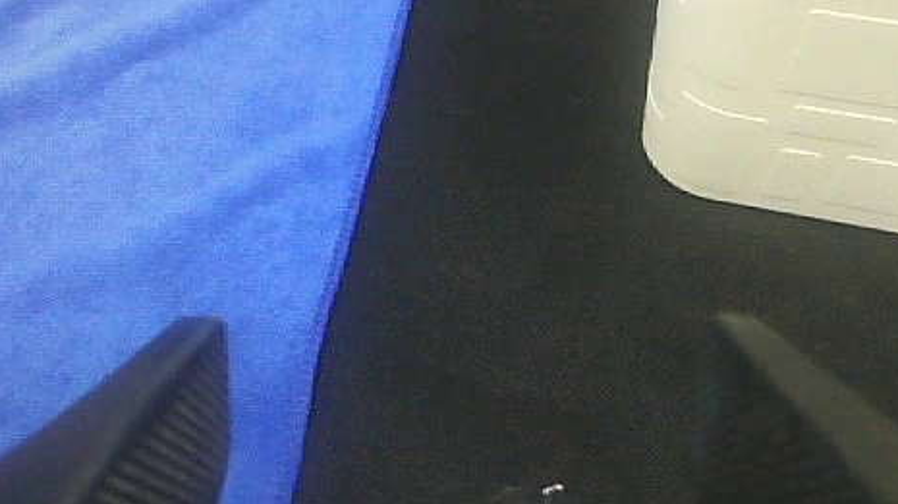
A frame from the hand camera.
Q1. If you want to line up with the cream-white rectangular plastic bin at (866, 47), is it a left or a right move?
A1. right

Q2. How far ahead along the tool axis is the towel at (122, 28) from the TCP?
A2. 37.1 centimetres

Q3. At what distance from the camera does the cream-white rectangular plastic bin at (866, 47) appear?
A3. 33.1 centimetres

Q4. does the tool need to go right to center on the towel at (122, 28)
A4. nope

